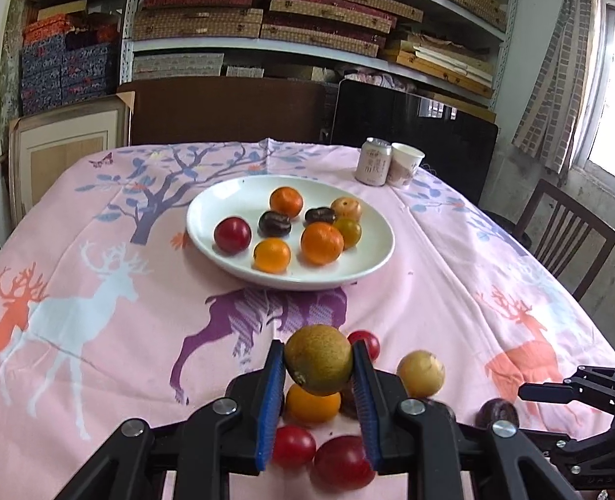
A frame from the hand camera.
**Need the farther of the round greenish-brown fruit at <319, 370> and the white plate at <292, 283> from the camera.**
white plate

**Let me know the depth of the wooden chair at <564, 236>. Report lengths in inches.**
28.5

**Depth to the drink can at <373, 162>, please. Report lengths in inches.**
22.8

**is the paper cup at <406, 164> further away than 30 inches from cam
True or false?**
False

